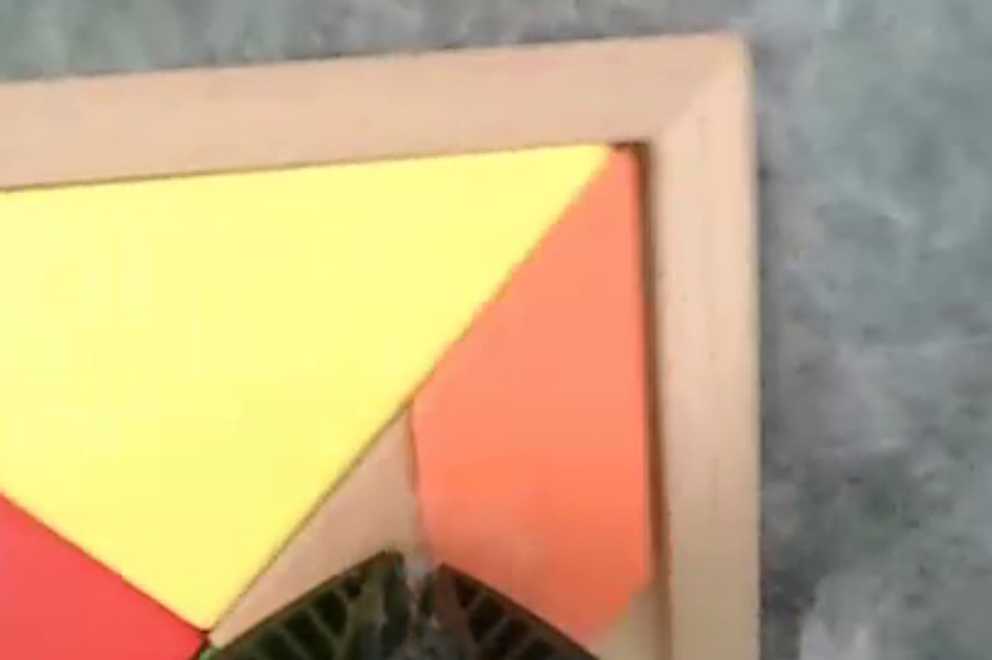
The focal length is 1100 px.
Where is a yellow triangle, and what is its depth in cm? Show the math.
Location: (162, 359)
Edge pixels: (146, 183), (180, 615)
Size in pixels = √((180 − 146)² + (615 − 183)²) = 433 px
Real size ≈ 4.9 cm
Depth = focal length × real size ÷ size in pixels = 1100 × 4.9 ÷ 433 = 12.4 cm
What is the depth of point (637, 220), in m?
0.120
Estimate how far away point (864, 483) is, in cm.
13.7
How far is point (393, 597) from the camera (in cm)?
12.3
